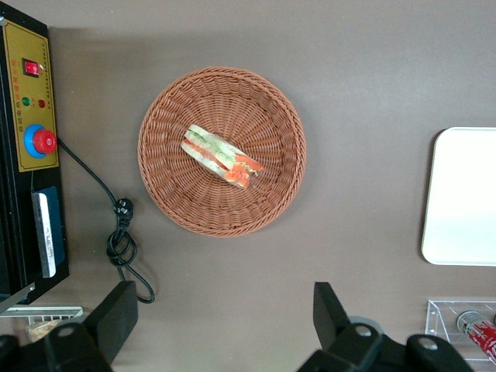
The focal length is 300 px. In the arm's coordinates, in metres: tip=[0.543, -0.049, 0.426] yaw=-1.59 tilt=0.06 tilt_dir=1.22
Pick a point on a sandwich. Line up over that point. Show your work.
Sandwich: at (222, 156)
Going straight down, the gripper lands at: (253, 185)
Gap right in the picture ≈ -0.044 m
Gap up in the picture ≈ 0.059 m
Picture right, in the arm's axes = (cos(yaw), sin(yaw)) = (cos(-1.59), sin(-1.59)) = (-0.019, -1.000)
Picture up, in the arm's axes = (-sin(yaw), cos(yaw)) = (1.000, -0.019)
Move = gap right * picture right + gap up * picture up = -0.044 * (-0.019, -1.000) + 0.059 * (1.000, -0.019) = (0.060, 0.043) m
Target = tip + move = (0.543, -0.049) + (0.060, 0.043) = (0.603, -0.006) m
Length of the move = sqrt(0.060^2 + 0.043^2) = 0.074 m
Lined up to begin with (within 0.02 m)? 0.074 >= 0.02, so no
